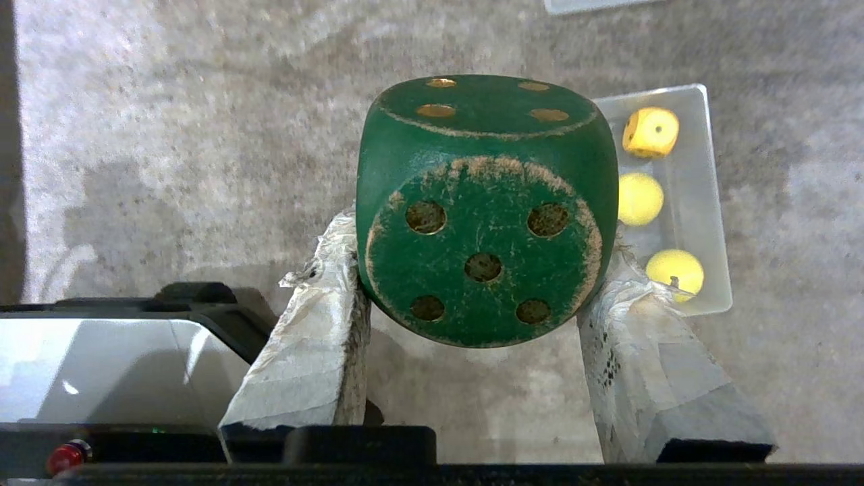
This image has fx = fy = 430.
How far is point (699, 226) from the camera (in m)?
0.533
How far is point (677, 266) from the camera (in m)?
0.521
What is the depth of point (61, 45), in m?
0.620
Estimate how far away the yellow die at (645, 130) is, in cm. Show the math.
Physical size ≈ 6.1 cm
Edge pixels: (625, 126), (676, 138)
Size in pixels = √((676 - 625)² + (138 - 126)²) = 52 px
Distance from the camera = focal length · physical size / size in pixels = 430 · 6.1 / 52 = 50.4 cm
